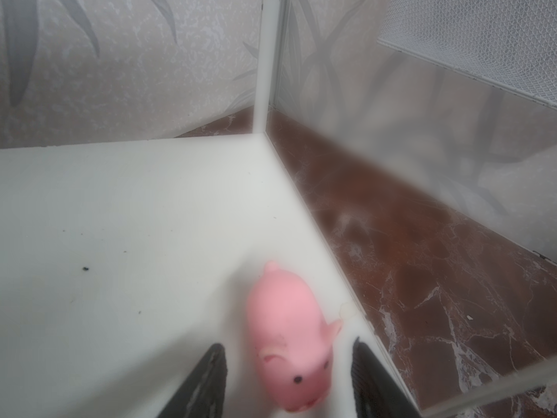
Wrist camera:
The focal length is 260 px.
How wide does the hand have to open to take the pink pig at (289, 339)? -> 3.1 cm
